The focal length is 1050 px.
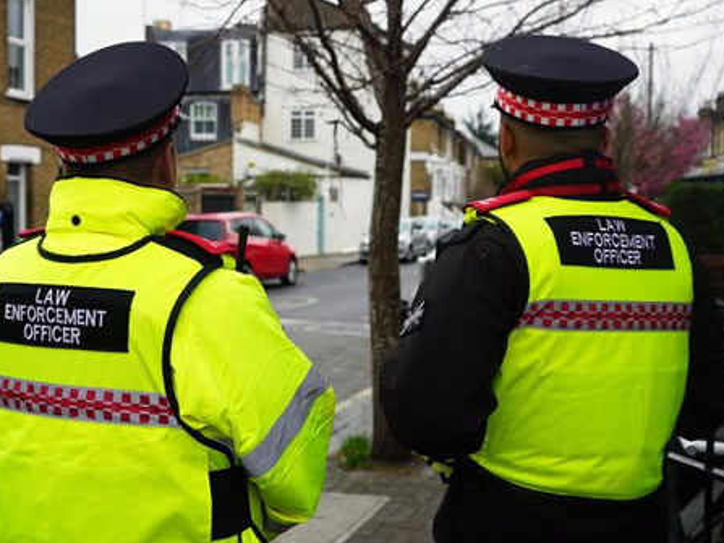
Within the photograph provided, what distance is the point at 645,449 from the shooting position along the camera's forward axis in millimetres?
2616

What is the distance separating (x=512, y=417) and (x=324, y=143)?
43.8m

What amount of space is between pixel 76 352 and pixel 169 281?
0.82 feet

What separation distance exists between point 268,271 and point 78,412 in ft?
69.9

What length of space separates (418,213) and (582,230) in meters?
52.2

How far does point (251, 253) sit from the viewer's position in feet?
74.2

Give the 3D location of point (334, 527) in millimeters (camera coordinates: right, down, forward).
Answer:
(-155, 1434, 5853)

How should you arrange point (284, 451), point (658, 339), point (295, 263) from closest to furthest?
1. point (284, 451)
2. point (658, 339)
3. point (295, 263)

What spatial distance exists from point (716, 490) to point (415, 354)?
3.36m

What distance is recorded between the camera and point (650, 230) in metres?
2.77

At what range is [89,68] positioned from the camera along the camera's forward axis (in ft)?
7.91

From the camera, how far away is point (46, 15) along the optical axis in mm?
21916

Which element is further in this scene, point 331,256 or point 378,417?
point 331,256

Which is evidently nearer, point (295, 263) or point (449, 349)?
point (449, 349)

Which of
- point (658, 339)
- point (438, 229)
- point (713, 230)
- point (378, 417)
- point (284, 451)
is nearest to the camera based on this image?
point (284, 451)

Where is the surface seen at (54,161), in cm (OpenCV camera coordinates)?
(-683, -245, 2292)

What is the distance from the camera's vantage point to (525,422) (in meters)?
2.53

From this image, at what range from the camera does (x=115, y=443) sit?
2.13 m

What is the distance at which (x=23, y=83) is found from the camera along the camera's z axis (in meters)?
21.6

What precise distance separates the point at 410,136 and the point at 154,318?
175ft

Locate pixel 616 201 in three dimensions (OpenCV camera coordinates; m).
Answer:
(0.67, -0.18, 2.78)

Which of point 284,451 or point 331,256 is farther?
point 331,256

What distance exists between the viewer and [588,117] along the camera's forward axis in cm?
273
